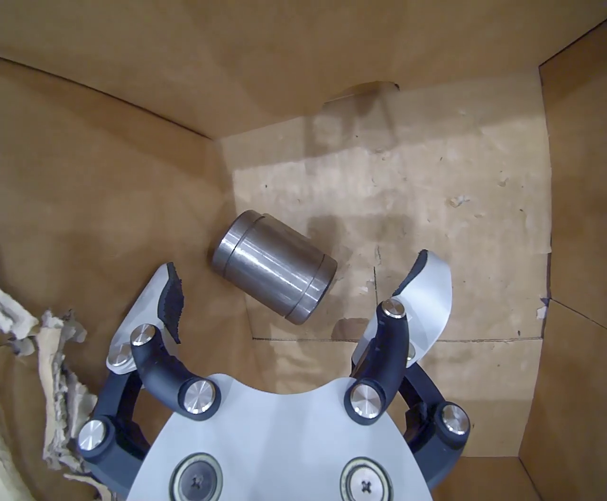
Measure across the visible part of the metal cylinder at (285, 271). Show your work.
Real size: about 6.7 cm
Edge pixels: (227, 232), (322, 296)
Size in pixels = sqrt((322 - 227)^2 + (296 - 232)^2) = 115 px
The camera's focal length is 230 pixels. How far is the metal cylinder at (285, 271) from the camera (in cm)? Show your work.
Distance = focal length * real size / size in pixels = 230 * 6.7 / 115 = 13.4 cm
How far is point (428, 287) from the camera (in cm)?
8.2
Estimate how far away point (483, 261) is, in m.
0.14
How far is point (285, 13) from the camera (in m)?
0.07
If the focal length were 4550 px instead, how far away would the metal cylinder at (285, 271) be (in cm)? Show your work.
Distance = focal length * real size / size in pixels = 4550 * 6.7 / 115 = 265.1 cm
